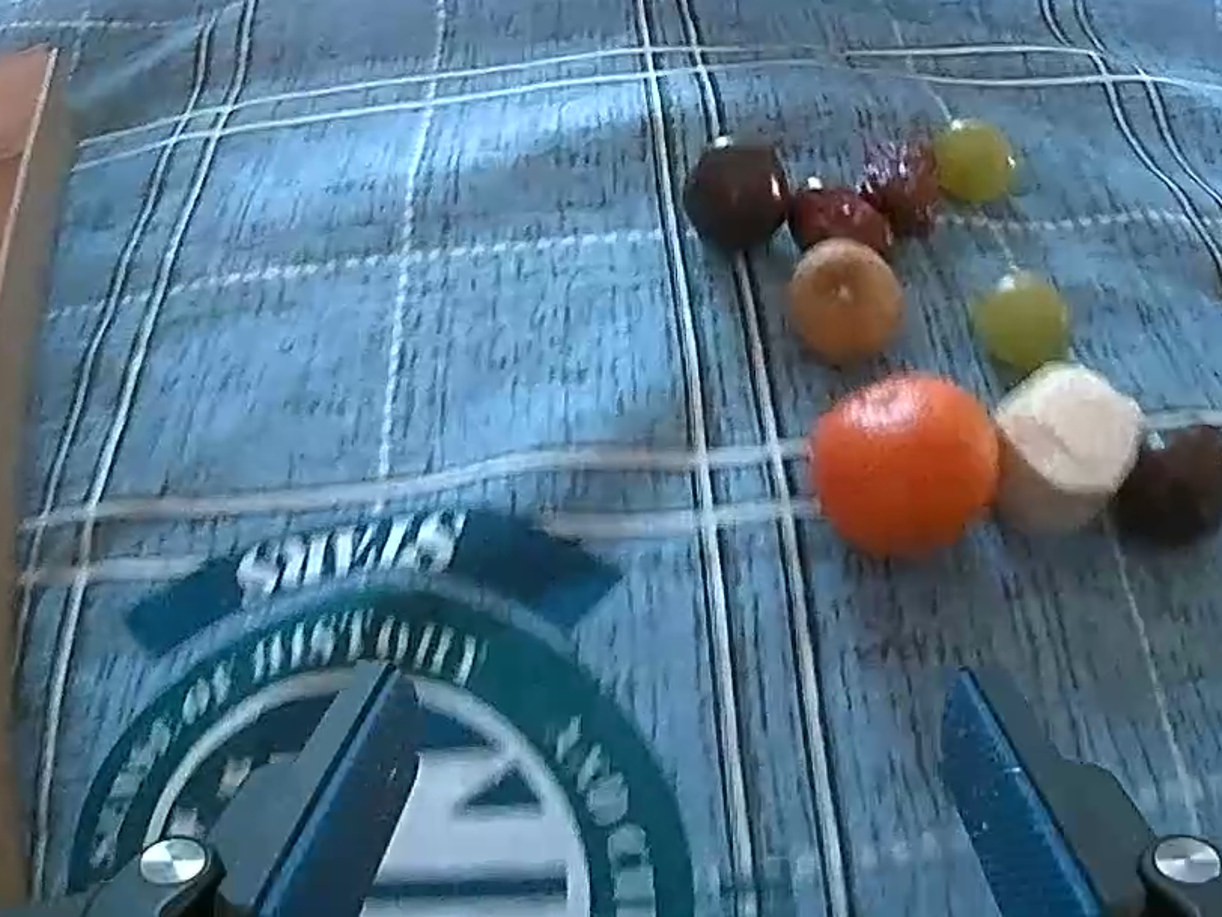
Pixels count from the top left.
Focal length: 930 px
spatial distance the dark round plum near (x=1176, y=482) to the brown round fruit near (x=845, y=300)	8.1 cm
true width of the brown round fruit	2.7 cm
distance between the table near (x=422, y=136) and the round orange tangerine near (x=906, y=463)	17.3 cm
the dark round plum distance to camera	17.3 cm
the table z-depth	25.4 cm
